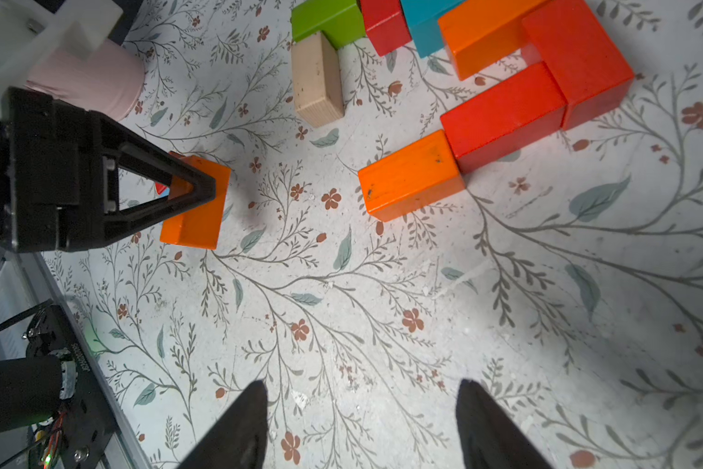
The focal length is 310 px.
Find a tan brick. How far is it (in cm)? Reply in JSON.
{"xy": [317, 79], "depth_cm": 23.6}
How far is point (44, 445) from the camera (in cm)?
31.6
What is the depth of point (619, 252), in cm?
16.1
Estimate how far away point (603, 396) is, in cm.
15.3
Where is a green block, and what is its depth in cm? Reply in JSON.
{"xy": [327, 11], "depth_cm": 24.5}
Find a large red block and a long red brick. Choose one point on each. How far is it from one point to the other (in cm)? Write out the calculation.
Large red block: pixel (576, 57), depth ≈ 16.1 cm
Long red brick: pixel (504, 117), depth ≈ 17.1 cm
Gap in the image plane ≈ 4.2 cm
Depth gap = 17.1 - 16.1 = 1.0 cm
Distance = √(gap in the image plane² + depth gap²) = √(4.2² + 1.0²) = 4.3 cm
